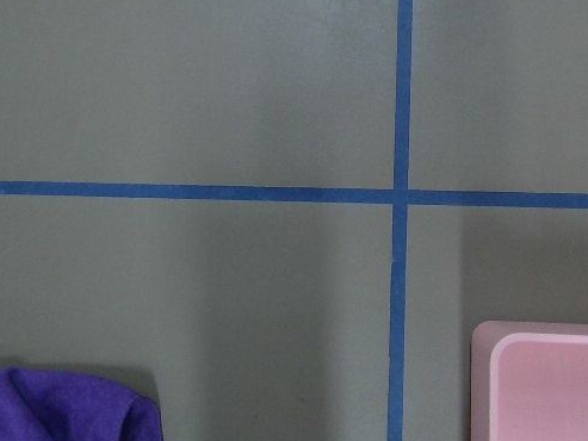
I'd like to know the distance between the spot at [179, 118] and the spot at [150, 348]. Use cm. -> 16.3 centimeters
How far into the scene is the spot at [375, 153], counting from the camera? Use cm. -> 37.4 centimeters
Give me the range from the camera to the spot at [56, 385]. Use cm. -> 39.2 centimeters
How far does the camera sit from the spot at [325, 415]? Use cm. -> 37.5 centimeters
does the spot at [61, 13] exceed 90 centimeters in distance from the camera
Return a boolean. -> false
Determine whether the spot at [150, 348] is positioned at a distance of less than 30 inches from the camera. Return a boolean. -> true
